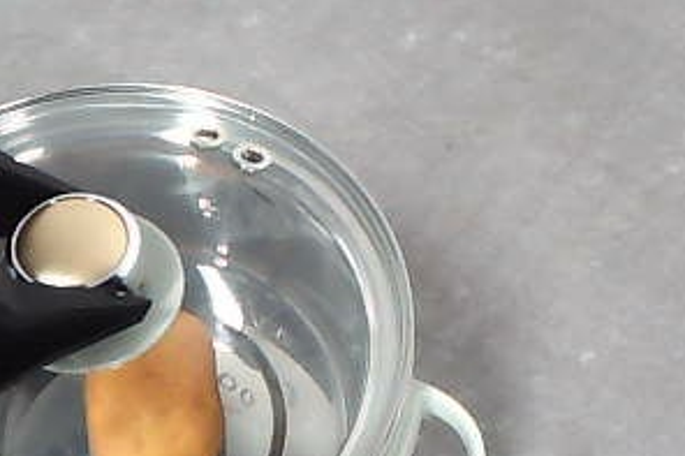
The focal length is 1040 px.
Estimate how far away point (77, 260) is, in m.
0.348
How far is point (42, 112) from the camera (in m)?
0.444
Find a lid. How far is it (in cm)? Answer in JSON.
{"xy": [290, 262], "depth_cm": 45.6}
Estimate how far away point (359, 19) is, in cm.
66.3
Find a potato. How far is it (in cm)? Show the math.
Position in the image: (151, 408)
Endpoints: (89, 429), (221, 410)
Size in pixels = √((221 − 89)² + (429 − 410)²) = 133 px
Actual size ≈ 5.4 cm
Depth = focal length × actual size / size in pixels = 1040 × 5.4 / 133 = 42.2 cm
